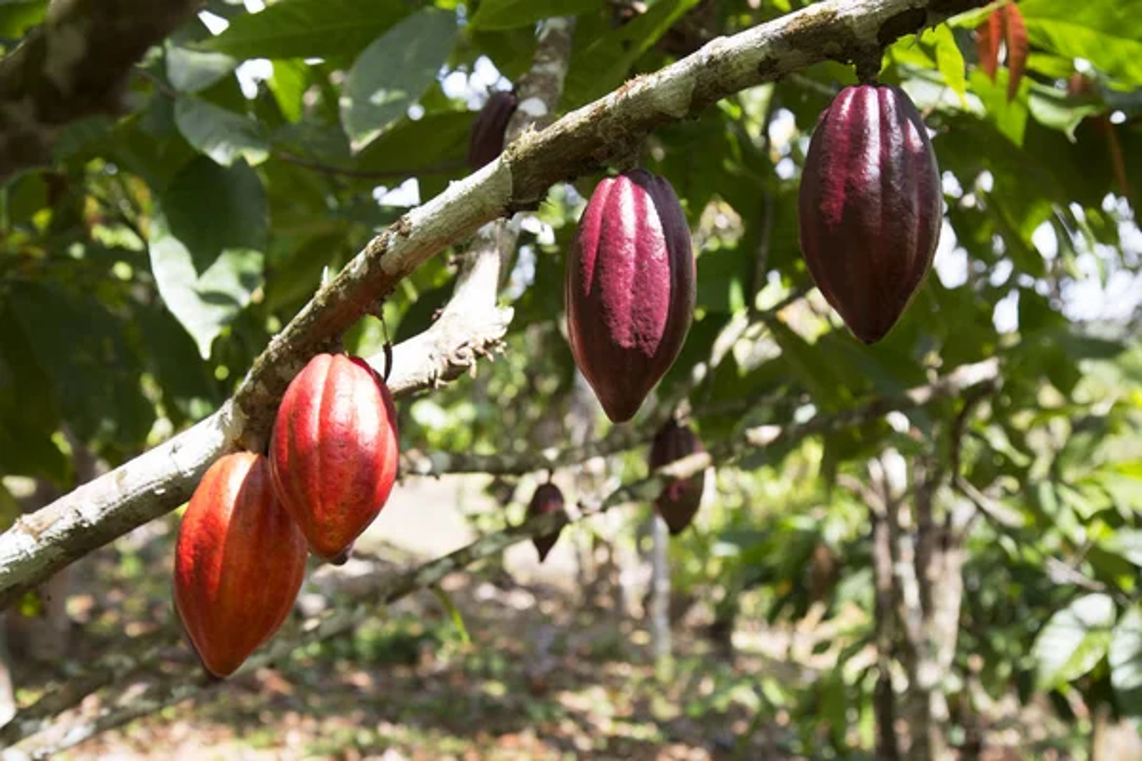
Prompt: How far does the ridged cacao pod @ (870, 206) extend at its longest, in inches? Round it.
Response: I make the ridged cacao pod @ (870, 206) about 6 inches.

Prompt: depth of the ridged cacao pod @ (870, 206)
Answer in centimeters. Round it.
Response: The ridged cacao pod @ (870, 206) sits about 106 centimeters away.

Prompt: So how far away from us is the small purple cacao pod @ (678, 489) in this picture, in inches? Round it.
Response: It's 66 inches away.

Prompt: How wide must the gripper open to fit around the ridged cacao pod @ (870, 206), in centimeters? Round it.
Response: Around 9 centimeters across.

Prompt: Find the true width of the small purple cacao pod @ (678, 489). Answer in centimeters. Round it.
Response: That'd be about 5 centimeters.

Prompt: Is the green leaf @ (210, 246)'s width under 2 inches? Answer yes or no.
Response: No

